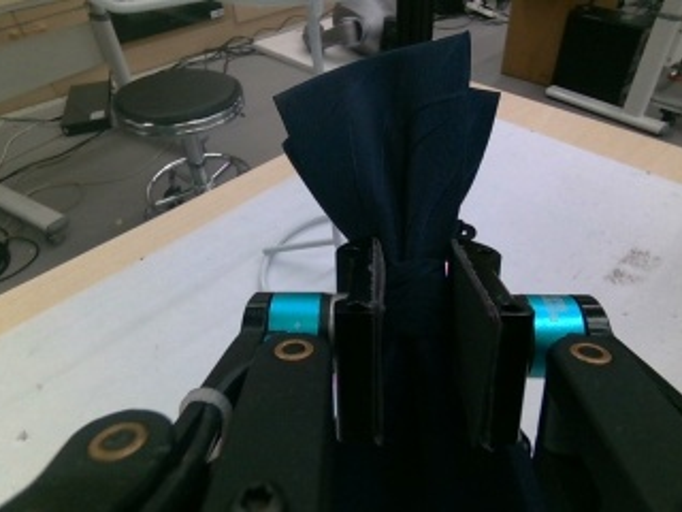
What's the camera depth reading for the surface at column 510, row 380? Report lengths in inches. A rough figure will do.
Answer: 3 in
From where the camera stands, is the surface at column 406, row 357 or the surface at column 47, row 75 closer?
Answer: the surface at column 406, row 357
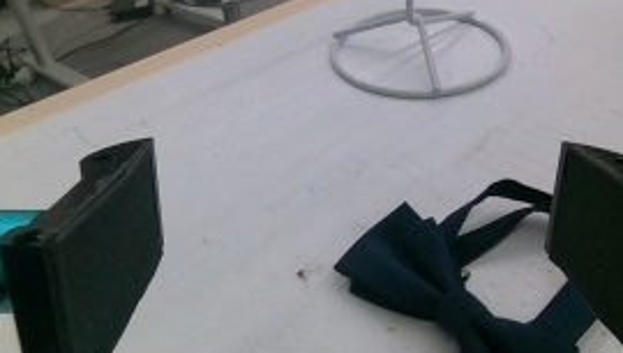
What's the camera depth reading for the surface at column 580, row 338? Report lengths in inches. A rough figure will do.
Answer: 8 in
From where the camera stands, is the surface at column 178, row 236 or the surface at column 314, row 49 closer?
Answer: the surface at column 178, row 236
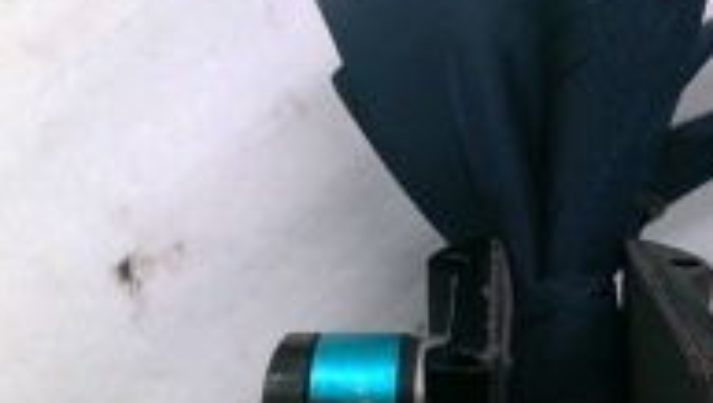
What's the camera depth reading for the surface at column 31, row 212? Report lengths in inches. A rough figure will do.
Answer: 6 in
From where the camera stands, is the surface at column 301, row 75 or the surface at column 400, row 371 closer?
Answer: the surface at column 400, row 371
